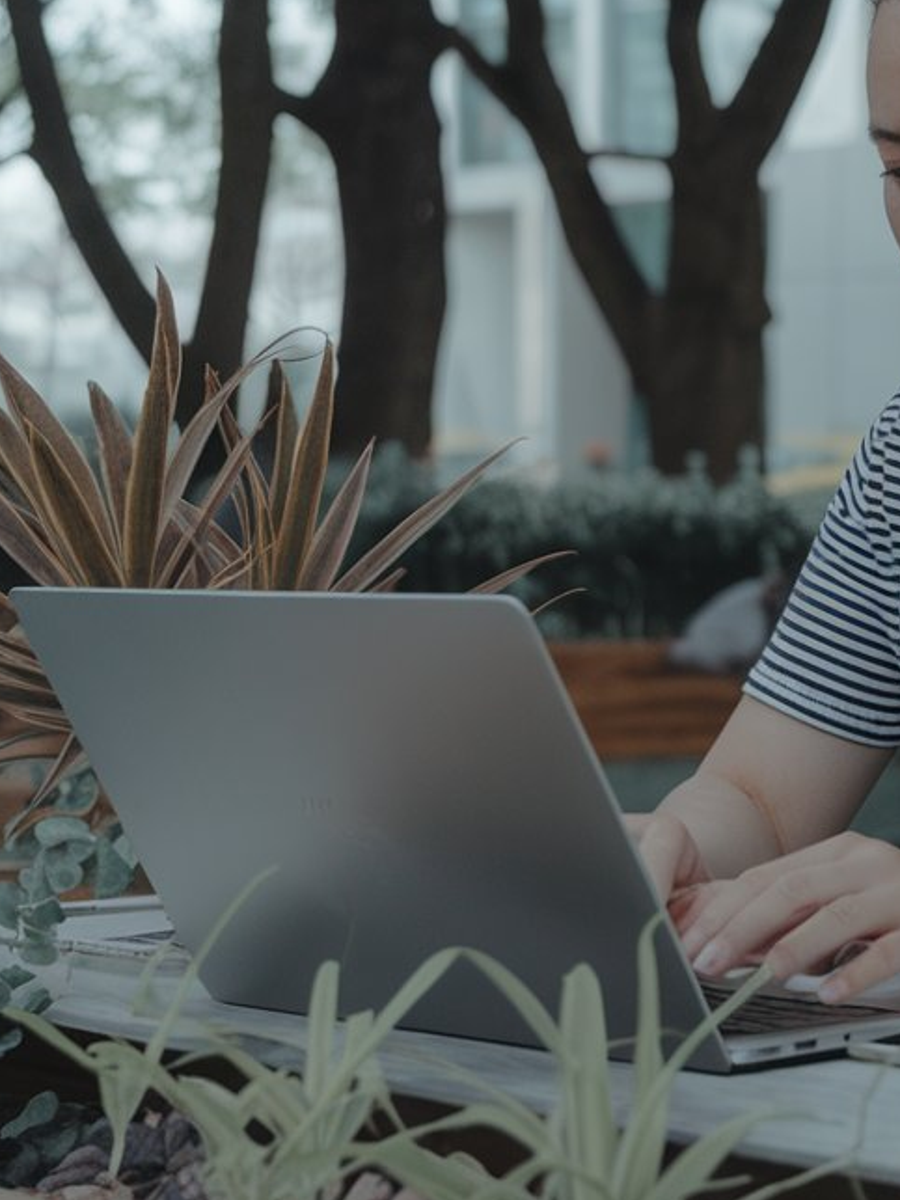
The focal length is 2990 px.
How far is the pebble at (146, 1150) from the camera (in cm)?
159.5
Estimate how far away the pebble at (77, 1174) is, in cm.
160.6
